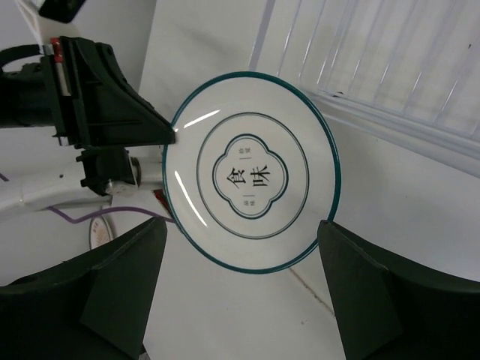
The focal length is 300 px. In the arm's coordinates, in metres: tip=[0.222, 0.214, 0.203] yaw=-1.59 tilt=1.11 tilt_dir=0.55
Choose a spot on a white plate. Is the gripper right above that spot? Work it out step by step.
White plate: pixel (252, 165)
Spot straight below the gripper: (399, 203)
Error right in the image ≈ -0.084 m
Error up in the image ≈ 0.037 m
Image right, in the arm's axes = (cos(yaw), sin(yaw)) = (cos(-1.59), sin(-1.59)) = (-0.019, -1.000)
Image up, in the arm's axes = (-sin(yaw), cos(yaw)) = (1.000, -0.019)
Move = error right × image right + error up × image up = -0.084 × (-0.019, -1.000) + 0.037 × (1.000, -0.019) = (0.039, 0.083) m
New position = tip + move = (0.222, 0.214) + (0.039, 0.083) = (0.261, 0.297) m
Distance to move = √(0.039² + 0.083²) = 0.092 m
Lined up (within 0.02 m)? 0.092 ≥ 0.02, so no
